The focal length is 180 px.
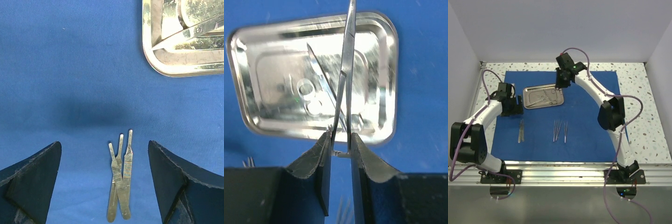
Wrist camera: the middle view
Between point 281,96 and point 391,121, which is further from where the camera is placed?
point 281,96

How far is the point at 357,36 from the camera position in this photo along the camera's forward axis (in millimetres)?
222

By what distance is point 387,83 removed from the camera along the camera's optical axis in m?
0.23

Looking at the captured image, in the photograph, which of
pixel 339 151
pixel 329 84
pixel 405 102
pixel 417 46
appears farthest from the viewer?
pixel 339 151

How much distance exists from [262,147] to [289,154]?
56 mm

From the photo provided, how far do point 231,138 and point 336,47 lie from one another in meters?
0.26

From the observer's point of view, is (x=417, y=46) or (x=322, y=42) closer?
(x=417, y=46)

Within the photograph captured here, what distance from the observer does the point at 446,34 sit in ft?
0.63

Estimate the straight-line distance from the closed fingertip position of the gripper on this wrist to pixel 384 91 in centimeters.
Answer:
11.0

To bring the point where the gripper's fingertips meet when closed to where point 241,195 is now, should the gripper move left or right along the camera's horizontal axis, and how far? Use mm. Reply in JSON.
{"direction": "left", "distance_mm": 20}

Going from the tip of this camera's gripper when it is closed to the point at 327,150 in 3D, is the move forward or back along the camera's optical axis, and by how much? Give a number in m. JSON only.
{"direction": "back", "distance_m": 0.045}

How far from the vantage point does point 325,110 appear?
0.27 metres

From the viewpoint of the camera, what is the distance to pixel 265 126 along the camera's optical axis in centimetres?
31.3

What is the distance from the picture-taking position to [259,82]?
291mm

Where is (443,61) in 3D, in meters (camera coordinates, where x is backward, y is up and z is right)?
(-0.199, 0.057, 0.120)

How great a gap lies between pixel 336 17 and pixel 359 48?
4.6 cm

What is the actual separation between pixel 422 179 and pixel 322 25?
0.23m

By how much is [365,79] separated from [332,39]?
2.59 inches

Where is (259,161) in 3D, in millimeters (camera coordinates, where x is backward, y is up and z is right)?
(-344, -92, -142)

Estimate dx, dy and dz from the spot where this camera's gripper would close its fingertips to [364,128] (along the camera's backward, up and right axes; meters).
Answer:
(-0.104, -0.003, 0.035)

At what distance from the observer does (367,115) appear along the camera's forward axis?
247 millimetres

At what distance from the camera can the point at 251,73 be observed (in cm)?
29.1

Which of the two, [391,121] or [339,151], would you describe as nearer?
[391,121]

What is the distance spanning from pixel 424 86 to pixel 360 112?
0.280 feet

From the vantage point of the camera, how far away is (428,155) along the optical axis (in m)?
0.23

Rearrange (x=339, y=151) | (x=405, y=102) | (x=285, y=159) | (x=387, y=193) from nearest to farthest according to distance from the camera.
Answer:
(x=387, y=193) < (x=405, y=102) < (x=339, y=151) < (x=285, y=159)

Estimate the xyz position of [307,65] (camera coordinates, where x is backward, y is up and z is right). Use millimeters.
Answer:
(-256, 64, -40)
